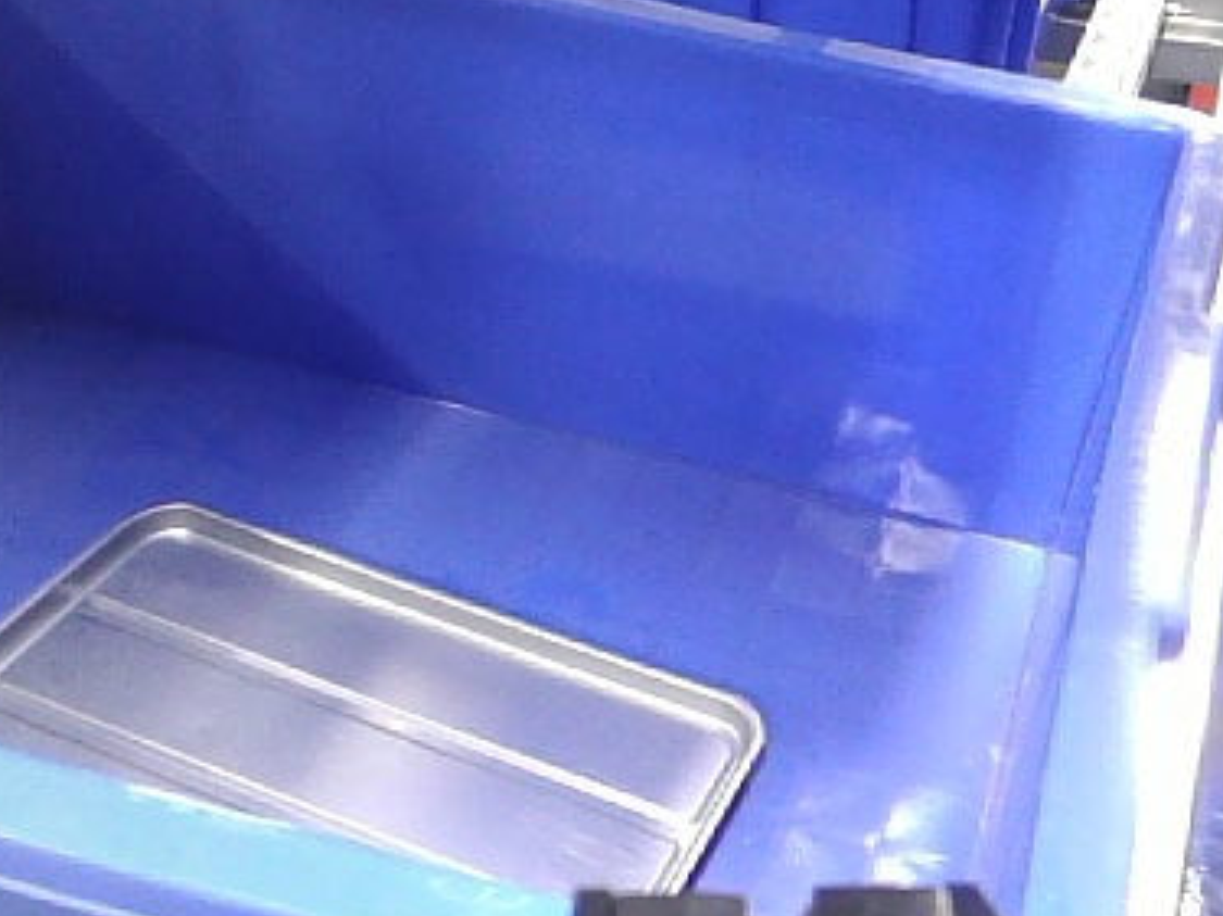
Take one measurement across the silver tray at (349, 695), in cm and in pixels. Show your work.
Physical span ≈ 24.2 cm
Endpoints: (27, 605), (727, 802)
Span in the image = √((727 − 27)² + (802 − 605)²) = 727 px
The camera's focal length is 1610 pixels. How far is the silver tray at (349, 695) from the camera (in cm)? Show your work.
Depth = focal length × physical span / span in the image = 1610 × 24.2 / 727 = 53.6 cm
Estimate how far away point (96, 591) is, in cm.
54.5
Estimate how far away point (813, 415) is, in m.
0.583
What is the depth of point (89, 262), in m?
0.638
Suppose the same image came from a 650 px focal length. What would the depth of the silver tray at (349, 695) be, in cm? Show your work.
Depth = focal length × physical span / span in the image = 650 × 24.2 / 727 = 21.6 cm
